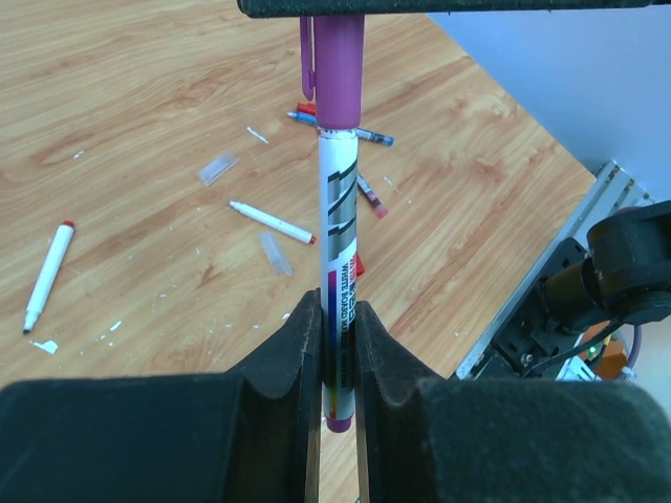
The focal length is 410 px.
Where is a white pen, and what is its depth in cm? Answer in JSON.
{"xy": [66, 230], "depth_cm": 29.9}
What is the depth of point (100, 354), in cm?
28.1
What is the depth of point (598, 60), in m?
0.55
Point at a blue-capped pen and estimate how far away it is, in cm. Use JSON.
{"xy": [304, 117], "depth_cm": 43.0}
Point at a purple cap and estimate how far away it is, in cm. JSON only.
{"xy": [339, 34], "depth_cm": 8.6}
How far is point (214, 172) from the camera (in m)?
0.37
